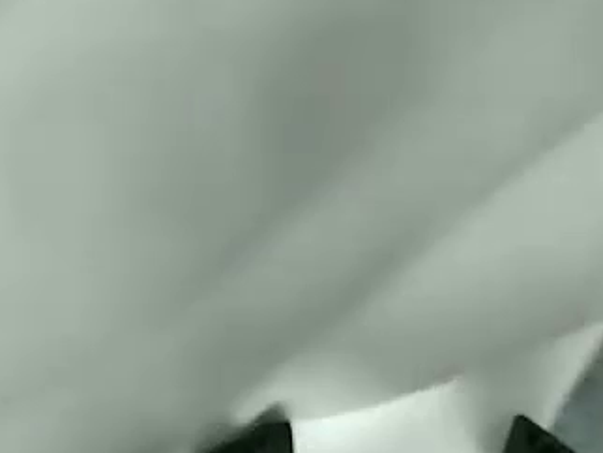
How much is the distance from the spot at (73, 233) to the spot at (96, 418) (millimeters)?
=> 31 mm.
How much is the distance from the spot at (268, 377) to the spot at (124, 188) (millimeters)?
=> 36 mm.
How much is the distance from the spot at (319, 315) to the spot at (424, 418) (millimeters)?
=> 25 mm.
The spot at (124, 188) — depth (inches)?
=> 4.7 in.
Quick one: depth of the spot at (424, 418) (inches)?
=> 5.2 in.
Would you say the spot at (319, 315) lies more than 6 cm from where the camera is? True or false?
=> True.
